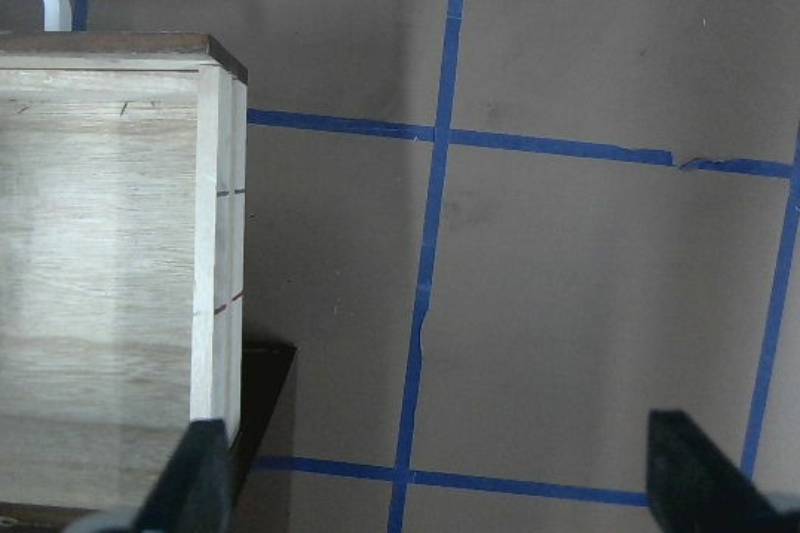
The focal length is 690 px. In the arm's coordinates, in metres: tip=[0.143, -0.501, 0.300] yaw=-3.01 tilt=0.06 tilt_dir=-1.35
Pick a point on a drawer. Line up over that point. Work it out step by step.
Drawer: at (52, 265)
Spot straight below the gripper: (406, 244)
Offset right in the picture ≈ -0.181 m
Offset up in the picture ≈ 0.011 m, after correcting for the viewing angle (in raw pixels, the point is below the landing spot)
Picture right, in the arm's axes = (cos(yaw), sin(yaw)) = (cos(-3.01), sin(-3.01)) = (-0.991, -0.131)
Picture up, in the arm's axes = (-sin(yaw), cos(yaw)) = (0.131, -0.991)
Move = offset right · picture right + offset up · picture up = -0.181 · (-0.991, -0.131) + 0.011 · (0.131, -0.991) = (0.181, 0.013) m
Target = tip + move = (0.143, -0.501) + (0.181, 0.013) = (0.324, -0.488) m
Distance to move = √(0.181² + 0.013²) = 0.181 m
Lined up to begin with (within 0.02 m)? 0.181 ≥ 0.02, so no
